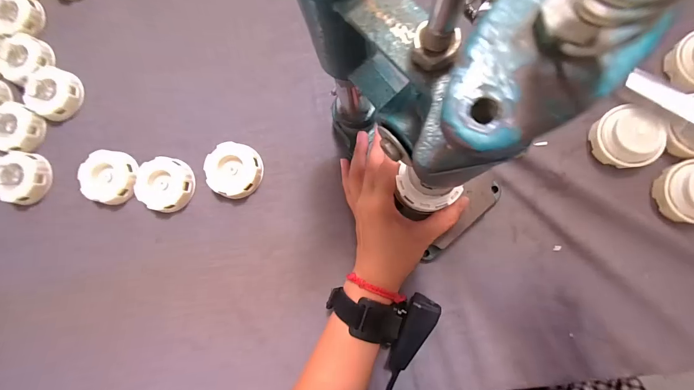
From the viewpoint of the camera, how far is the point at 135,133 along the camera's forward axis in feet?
1.345

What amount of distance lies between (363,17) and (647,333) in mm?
406

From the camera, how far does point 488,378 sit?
1.102ft

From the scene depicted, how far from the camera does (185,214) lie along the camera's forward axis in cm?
38.6

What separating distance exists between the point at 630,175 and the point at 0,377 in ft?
2.749

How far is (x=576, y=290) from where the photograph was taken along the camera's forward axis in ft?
1.094

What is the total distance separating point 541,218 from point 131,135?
0.496 meters

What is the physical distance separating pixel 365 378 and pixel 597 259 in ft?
0.882

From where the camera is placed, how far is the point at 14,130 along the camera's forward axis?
397 mm

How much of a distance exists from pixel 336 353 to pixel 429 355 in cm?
11.3

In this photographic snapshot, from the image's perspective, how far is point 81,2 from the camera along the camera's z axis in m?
0.435

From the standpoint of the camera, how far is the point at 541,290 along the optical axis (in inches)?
13.42

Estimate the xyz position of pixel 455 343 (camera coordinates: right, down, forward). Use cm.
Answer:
(11.5, 15.7, 34.1)

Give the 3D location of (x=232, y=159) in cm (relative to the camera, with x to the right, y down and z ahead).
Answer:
(-13.2, -4.1, 37.2)

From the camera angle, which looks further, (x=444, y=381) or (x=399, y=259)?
(x=444, y=381)

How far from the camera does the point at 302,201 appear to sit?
379mm

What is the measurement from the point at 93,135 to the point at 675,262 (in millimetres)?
672

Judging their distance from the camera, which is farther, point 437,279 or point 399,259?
point 437,279

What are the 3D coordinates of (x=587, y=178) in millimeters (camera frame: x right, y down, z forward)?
(256, -18, 341)

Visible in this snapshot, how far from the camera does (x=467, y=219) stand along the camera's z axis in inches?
12.75
